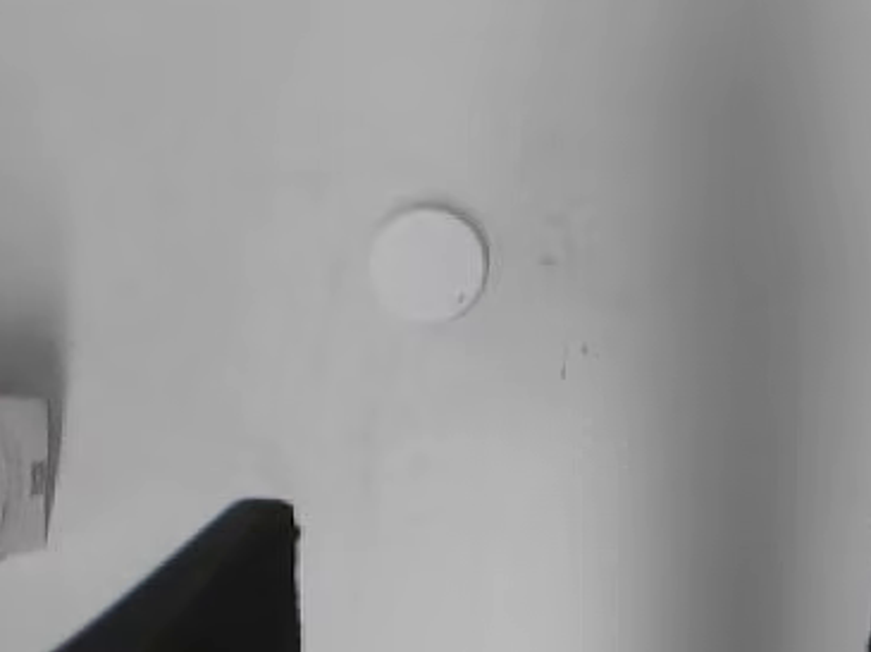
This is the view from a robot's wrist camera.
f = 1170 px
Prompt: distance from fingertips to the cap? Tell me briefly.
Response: Distance from the fingertips to the cap: 0.279 m.

